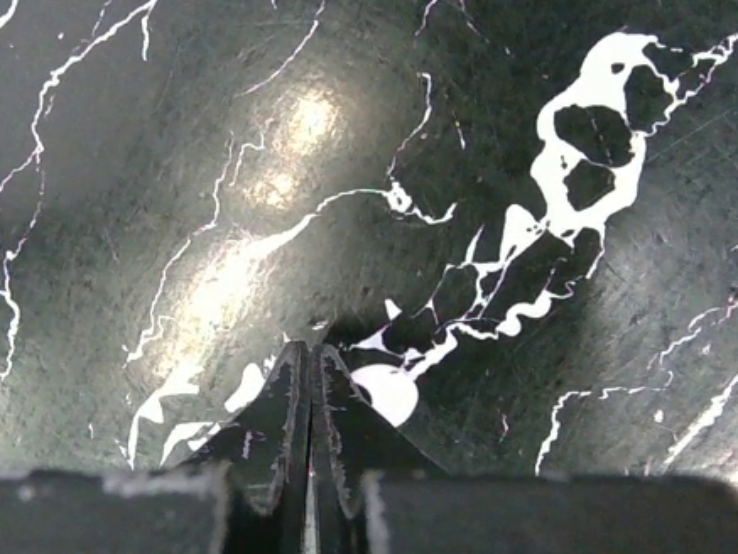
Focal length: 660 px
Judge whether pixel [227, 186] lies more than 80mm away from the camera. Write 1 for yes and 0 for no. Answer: 1
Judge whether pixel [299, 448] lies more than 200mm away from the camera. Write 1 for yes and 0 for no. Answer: 0
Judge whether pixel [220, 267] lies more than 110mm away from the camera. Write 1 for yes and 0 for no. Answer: 1
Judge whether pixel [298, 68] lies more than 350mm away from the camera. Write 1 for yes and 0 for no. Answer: 0
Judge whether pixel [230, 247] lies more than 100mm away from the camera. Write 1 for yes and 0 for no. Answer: 1
